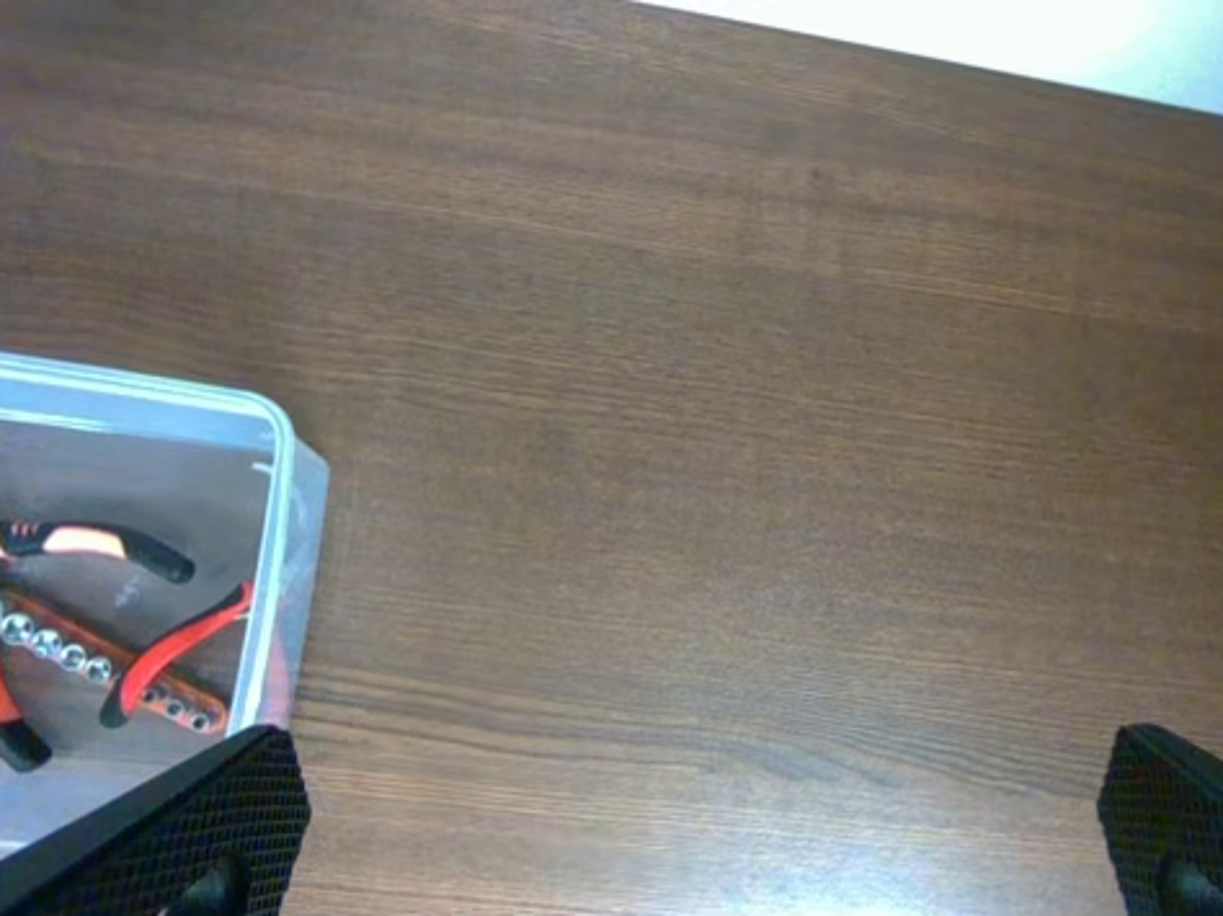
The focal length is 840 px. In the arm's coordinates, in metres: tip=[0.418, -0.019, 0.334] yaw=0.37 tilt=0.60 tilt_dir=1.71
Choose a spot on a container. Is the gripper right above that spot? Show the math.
Container: pixel (55, 439)
Spot straight below the gripper: (589, 633)
Offset right in the image ≈ -0.264 m
Offset up in the image ≈ 0.093 m
Image right, in the arm's axes = (cos(yaw), sin(yaw)) = (cos(0.37), sin(0.37)) = (0.932, 0.362)
Image up, in the arm's axes = (-sin(yaw), cos(yaw)) = (-0.362, 0.932)
Move = offset right * image right + offset up * image up = -0.264 * (0.932, 0.362) + 0.093 * (-0.362, 0.932) = (-0.280, -0.009) m
Target = tip + move = (0.418, -0.019) + (-0.280, -0.009) = (0.138, -0.028) m
Length of the move = sqrt((-0.280)^2 + (-0.009)^2) = 0.280 m
Lined up (within 0.02 m)? 0.280 >= 0.02, so no
